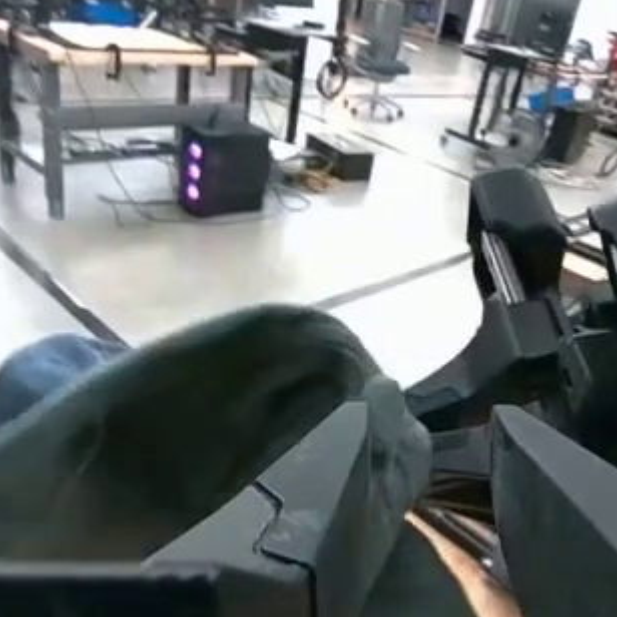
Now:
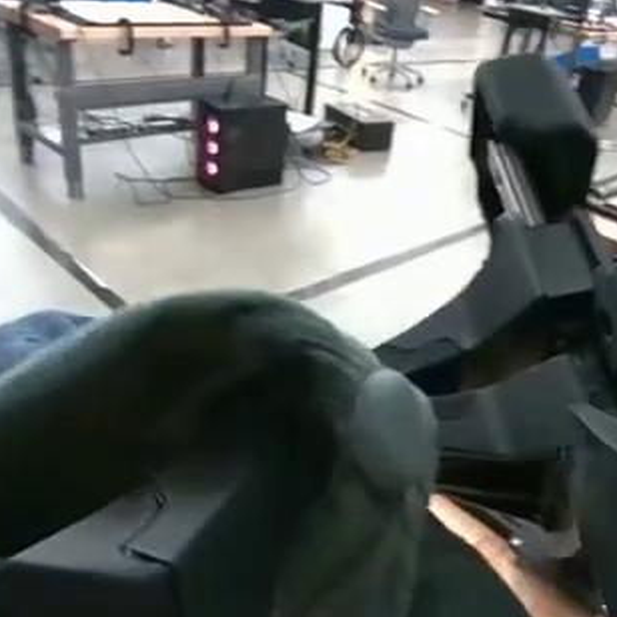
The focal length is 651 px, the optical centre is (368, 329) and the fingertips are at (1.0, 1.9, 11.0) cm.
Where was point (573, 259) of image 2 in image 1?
[545, 329]
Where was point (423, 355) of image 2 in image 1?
[433, 401]
